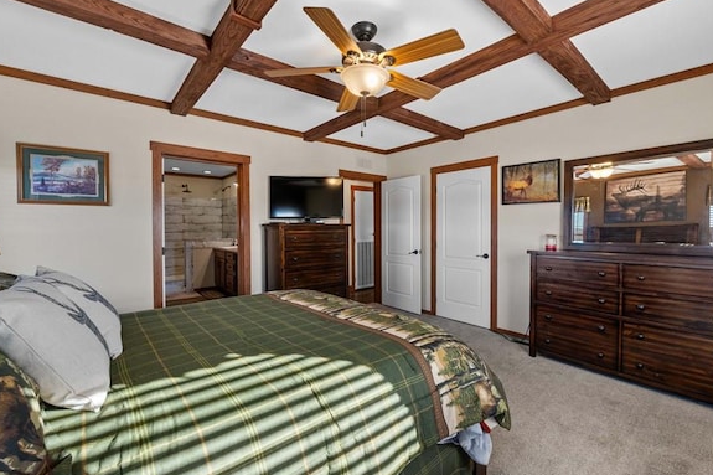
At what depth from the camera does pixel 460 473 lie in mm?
1553

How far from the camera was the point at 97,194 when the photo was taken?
10.2 ft

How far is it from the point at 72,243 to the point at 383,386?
3.17m

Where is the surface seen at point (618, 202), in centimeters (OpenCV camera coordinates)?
(238, -32, 304)

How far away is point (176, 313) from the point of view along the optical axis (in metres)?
2.14

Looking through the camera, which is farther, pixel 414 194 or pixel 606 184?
pixel 414 194

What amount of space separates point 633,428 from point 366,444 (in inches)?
78.6

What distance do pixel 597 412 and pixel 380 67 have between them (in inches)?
106

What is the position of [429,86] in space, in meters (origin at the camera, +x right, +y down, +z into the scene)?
(0.51, -1.05, 2.31)

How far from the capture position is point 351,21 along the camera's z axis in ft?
6.74

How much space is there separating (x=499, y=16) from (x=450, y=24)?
28 cm

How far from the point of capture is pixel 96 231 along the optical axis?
313cm

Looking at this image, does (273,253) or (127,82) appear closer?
(127,82)

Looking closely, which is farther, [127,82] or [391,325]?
[127,82]

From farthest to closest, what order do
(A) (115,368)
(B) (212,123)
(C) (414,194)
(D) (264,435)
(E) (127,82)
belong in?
(C) (414,194) → (B) (212,123) → (E) (127,82) → (A) (115,368) → (D) (264,435)

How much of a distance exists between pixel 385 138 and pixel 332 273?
1.99 m

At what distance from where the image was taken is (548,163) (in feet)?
11.6

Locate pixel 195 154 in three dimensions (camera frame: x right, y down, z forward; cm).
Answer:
(-173, -90, 363)

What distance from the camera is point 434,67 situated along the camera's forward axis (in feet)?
8.50

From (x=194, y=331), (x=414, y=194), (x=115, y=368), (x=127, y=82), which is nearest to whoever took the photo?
(x=115, y=368)

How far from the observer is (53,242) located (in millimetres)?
2943

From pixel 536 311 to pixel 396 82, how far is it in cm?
249

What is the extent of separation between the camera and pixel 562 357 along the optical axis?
308 centimetres
